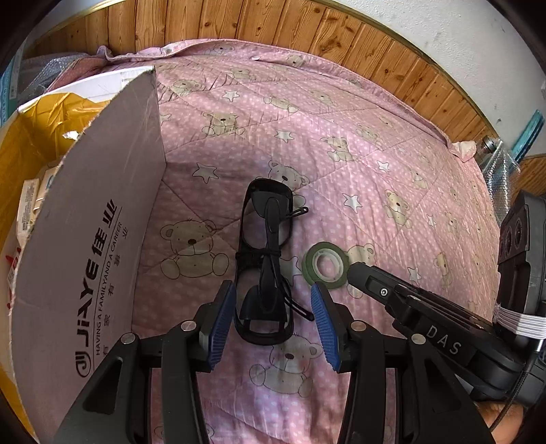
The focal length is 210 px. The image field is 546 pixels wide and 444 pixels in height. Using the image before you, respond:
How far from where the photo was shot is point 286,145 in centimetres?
26.5

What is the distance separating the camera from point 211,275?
17.1cm

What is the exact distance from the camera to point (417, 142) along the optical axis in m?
0.424

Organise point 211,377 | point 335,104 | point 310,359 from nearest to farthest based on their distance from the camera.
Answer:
point 211,377, point 310,359, point 335,104

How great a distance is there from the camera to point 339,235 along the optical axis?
0.221 m

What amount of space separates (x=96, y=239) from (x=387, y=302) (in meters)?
0.181

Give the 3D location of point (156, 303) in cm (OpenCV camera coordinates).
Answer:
(-9.7, 6.0, 14.8)

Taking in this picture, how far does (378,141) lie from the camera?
0.347 meters

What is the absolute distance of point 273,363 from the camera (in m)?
0.148

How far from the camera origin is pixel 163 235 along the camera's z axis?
0.573 feet

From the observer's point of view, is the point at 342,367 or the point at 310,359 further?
the point at 310,359

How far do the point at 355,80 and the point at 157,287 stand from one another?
24.14 inches

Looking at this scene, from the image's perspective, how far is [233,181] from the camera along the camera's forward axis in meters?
0.219

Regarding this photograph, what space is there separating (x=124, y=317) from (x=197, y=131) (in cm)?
23.2

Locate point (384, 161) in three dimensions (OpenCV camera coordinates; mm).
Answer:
(192, -121, 310)

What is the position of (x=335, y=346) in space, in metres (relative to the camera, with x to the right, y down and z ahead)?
(0.024, 0.045, 0.071)

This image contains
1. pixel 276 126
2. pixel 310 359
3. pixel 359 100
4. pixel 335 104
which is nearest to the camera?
pixel 310 359

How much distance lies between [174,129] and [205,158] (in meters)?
0.075

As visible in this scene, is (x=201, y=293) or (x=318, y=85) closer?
(x=201, y=293)

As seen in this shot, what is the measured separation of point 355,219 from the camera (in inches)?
9.37

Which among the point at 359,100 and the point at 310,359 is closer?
the point at 310,359

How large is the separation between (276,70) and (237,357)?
522 millimetres

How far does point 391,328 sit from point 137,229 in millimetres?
267
